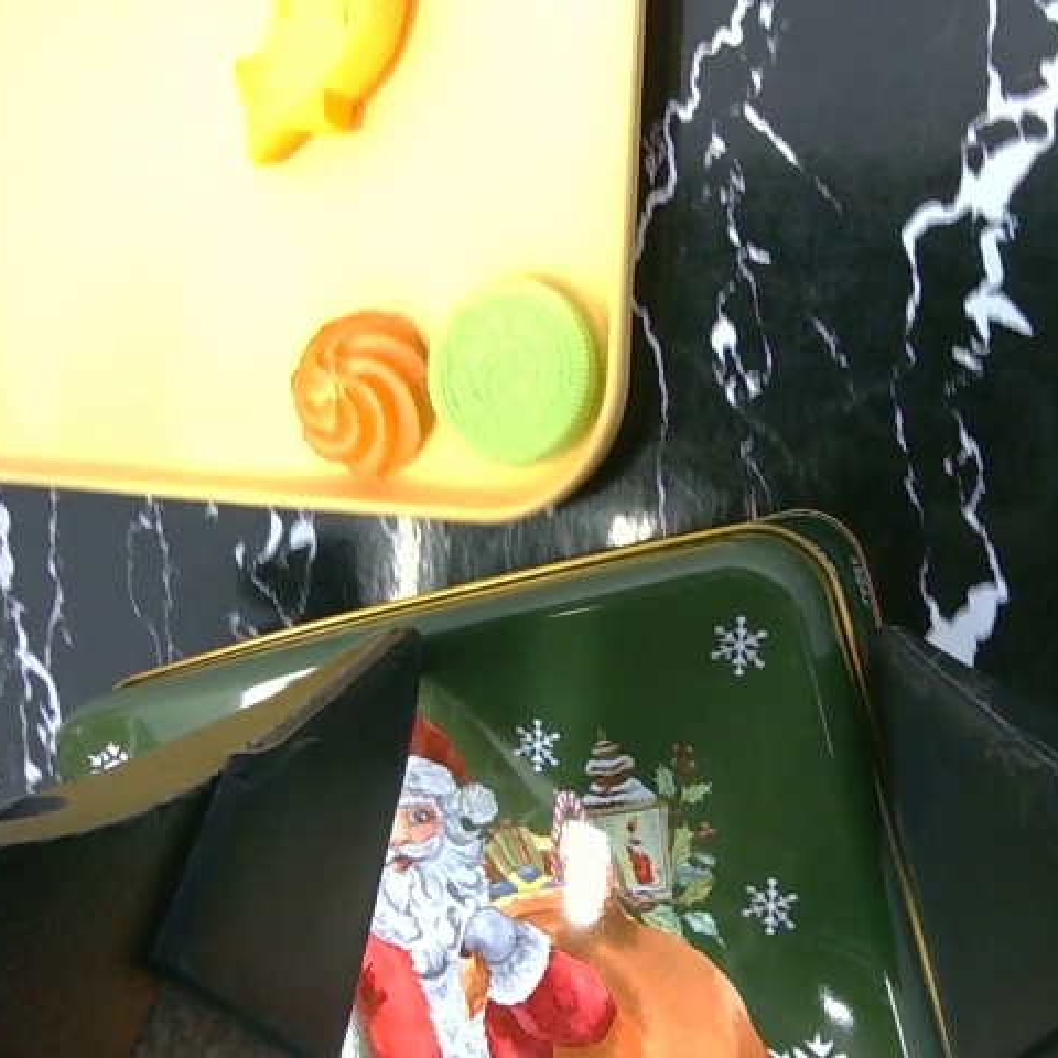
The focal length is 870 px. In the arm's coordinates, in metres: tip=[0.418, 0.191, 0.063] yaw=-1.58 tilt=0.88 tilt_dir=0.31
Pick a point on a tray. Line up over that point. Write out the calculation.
Tray: at (139, 281)
Going straight down, the gripper lands at: (640, 650)
Gap right in the image: about -0.177 m
Gap up in the image: about 0.090 m
Image right, in the arm's axes = (cos(yaw), sin(yaw)) = (cos(-1.58), sin(-1.58)) = (-0.009, -1.000)
Image up, in the arm's axes = (-sin(yaw), cos(yaw)) = (1.000, -0.009)
Move = gap right * image right + gap up * image up = -0.177 * (-0.009, -1.000) + 0.090 * (1.000, -0.009) = (0.092, 0.176) m
Goal = tip + move = (0.418, 0.191) + (0.092, 0.176) = (0.510, 0.367) m
Distance to move = sqrt(0.092^2 + 0.176^2) = 0.199 m
Lined up before moving (within 0.02 m)? 0.199 >= 0.02, so no
